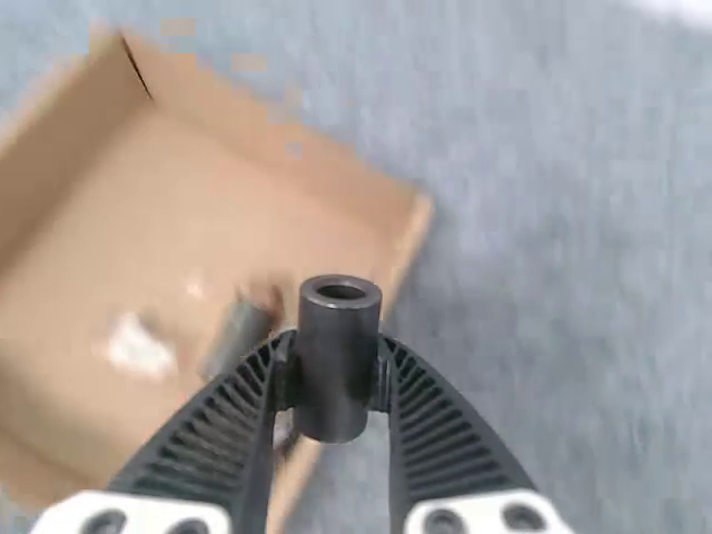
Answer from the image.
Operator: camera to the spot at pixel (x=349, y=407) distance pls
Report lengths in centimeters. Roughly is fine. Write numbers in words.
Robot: twelve centimetres
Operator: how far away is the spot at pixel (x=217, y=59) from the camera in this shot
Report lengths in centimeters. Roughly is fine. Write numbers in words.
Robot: twenty-nine centimetres
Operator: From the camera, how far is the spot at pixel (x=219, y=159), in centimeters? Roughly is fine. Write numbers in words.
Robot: twenty-six centimetres
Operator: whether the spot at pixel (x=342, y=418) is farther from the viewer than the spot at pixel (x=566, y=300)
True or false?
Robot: false
